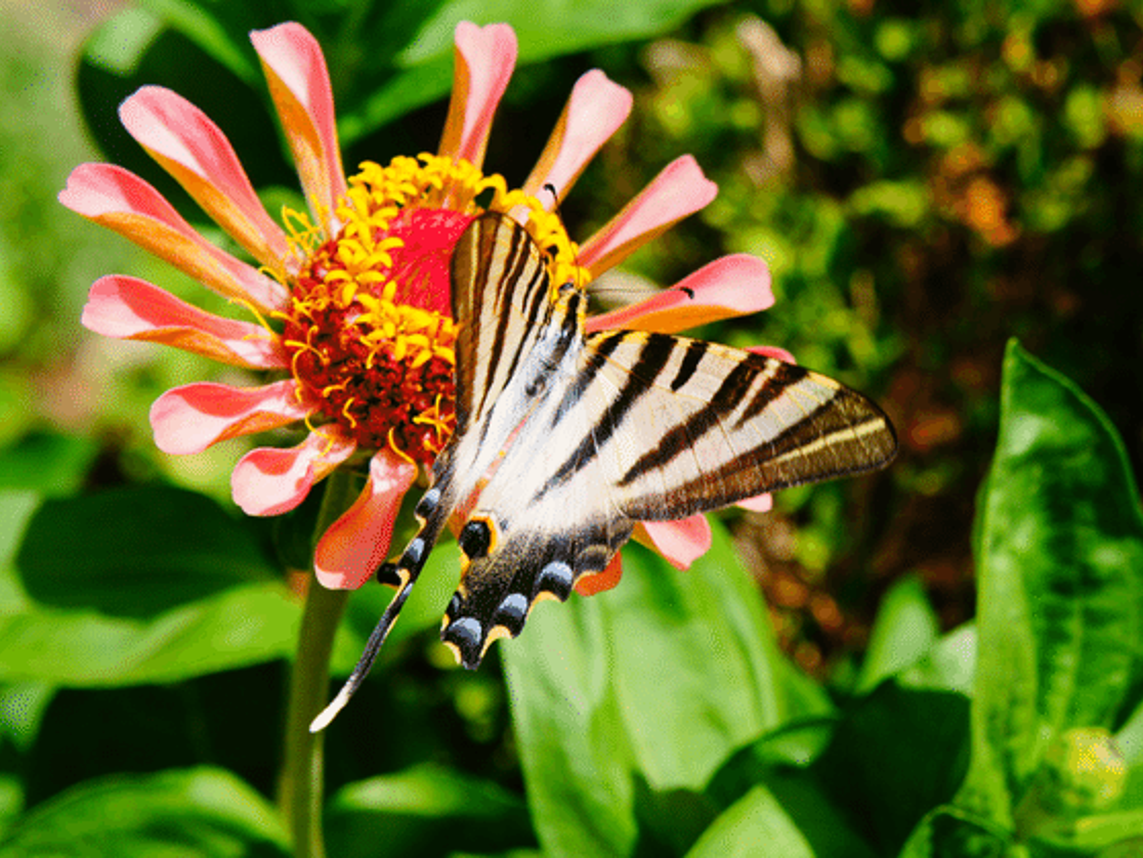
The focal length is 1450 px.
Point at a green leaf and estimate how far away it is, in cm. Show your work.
Location: (1057, 584)
Opposite edges: (1004, 822), (1070, 383)
Apparent span = sqrt((1070 - 1004)^2 + (822 - 383)^2) = 444 px
True span: about 4.0 cm
Distance = focal length * true span / apparent span = 1450 * 4.0 / 444 = 13.1 cm
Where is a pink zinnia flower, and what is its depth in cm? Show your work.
Location: (365, 281)
Opposite edges: (89, 299), (758, 263)
Apparent span = sqrt((758 - 89)^2 + (299 - 263)^2) = 670 px
True span: about 5.8 cm
Distance = focal length * true span / apparent span = 1450 * 5.8 / 670 = 12.6 cm
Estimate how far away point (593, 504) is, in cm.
12.0
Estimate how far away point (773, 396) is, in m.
0.122
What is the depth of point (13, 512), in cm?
15.2
